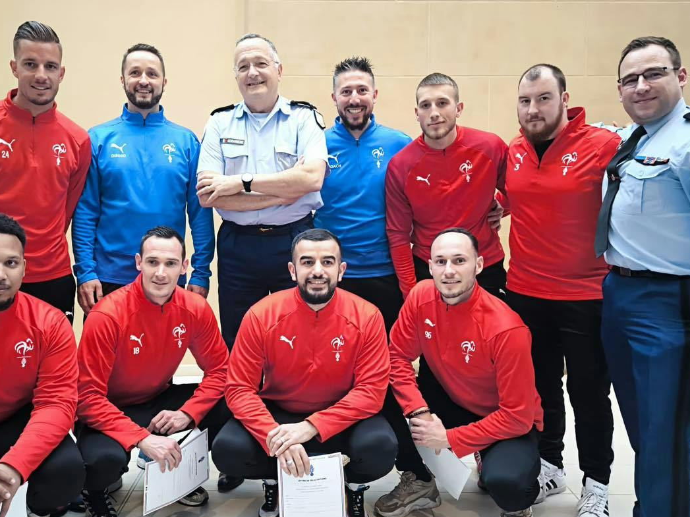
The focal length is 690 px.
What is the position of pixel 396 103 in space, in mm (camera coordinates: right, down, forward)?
(346, -1060, 4773)

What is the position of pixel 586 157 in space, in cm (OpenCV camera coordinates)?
(91, -38, 269)

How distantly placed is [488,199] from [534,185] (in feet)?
1.07

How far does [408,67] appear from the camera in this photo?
475 cm

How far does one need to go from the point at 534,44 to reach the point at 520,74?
214mm

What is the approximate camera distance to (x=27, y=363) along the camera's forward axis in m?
2.29

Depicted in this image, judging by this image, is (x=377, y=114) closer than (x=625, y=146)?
No

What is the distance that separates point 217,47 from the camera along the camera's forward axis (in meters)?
4.64

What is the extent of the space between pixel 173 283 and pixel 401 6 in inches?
114

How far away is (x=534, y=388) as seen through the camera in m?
2.62

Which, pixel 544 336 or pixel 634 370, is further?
pixel 544 336

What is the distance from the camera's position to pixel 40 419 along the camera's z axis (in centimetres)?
222

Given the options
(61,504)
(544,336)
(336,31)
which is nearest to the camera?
(61,504)

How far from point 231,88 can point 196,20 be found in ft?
1.65

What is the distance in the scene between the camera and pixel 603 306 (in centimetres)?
243

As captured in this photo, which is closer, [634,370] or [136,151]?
[634,370]

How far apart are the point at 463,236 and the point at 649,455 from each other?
97 centimetres

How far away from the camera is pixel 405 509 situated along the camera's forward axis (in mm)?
2767

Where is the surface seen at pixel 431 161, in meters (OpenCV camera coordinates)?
(0.38, -0.42, 3.06)

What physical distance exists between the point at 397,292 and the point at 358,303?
48cm

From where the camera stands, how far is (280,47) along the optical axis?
4.64 m

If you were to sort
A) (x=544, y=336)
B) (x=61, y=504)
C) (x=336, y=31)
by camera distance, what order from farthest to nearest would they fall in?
(x=336, y=31) > (x=544, y=336) > (x=61, y=504)

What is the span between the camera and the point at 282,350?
8.72 ft
